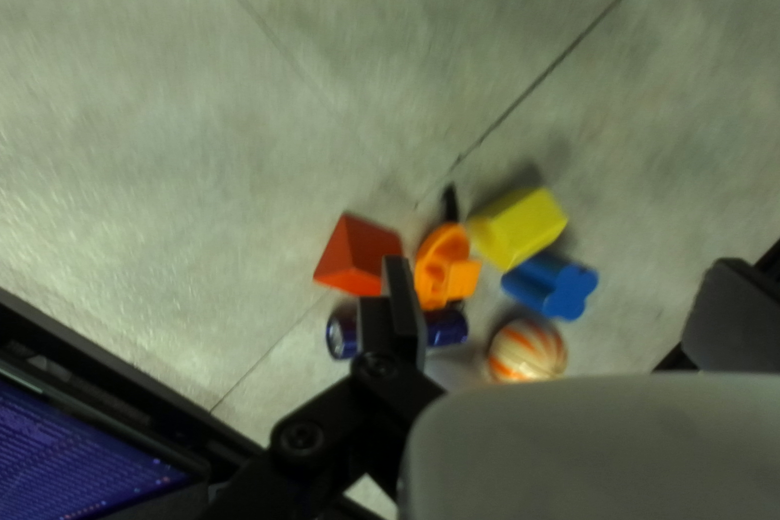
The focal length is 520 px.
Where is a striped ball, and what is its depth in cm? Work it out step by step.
Pixel: (527, 351)
Edge pixels: (487, 352), (566, 348)
Size in pixels = sqrt((566 - 487)**2 + (352 - 348)**2) = 79 px
Real size ~ 5.0 cm
Distance = focal length * real size / size in pixels = 520 * 5.0 / 79 = 32.9 cm
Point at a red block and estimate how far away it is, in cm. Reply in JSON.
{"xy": [353, 252], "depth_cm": 26.6}
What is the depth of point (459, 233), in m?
0.29
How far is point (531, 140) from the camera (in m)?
0.32
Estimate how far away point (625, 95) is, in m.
0.33
